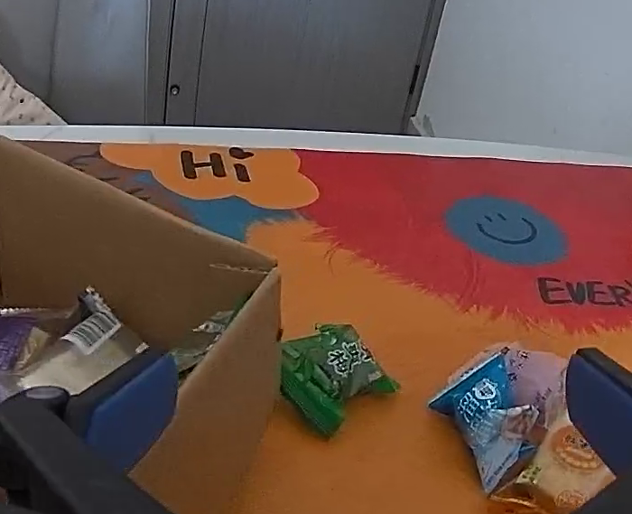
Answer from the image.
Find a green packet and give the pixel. x=332, y=376
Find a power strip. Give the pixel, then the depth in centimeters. Can't see any power strip.
